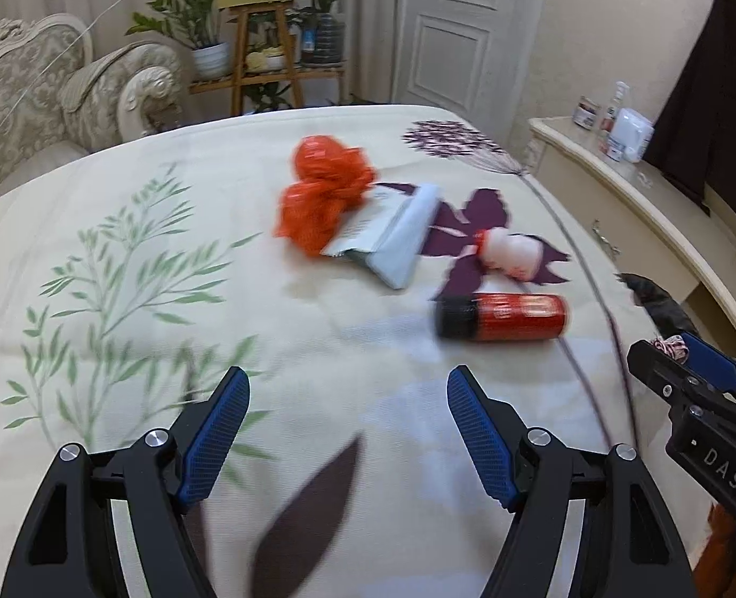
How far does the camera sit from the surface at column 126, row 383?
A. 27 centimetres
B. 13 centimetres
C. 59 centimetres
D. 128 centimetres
B.
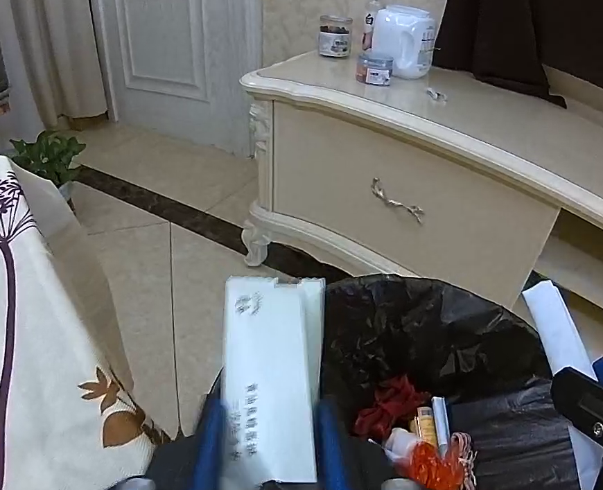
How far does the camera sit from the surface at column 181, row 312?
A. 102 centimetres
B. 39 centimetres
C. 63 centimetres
A.
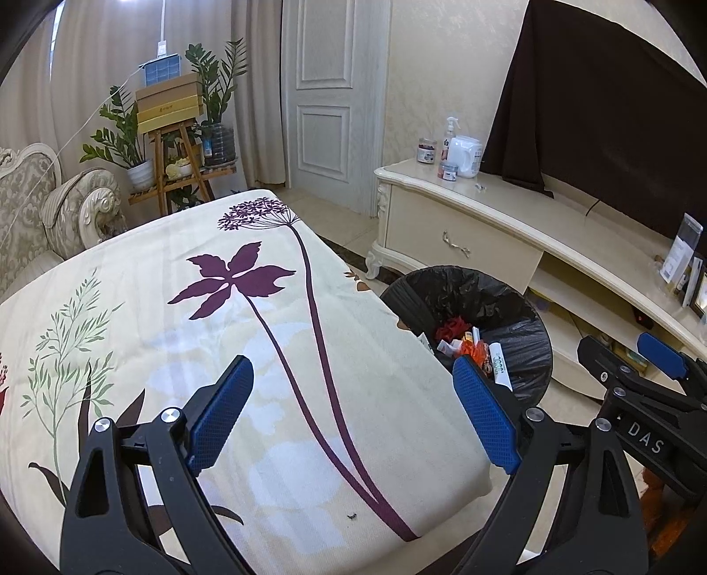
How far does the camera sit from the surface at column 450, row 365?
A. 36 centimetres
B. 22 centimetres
A.
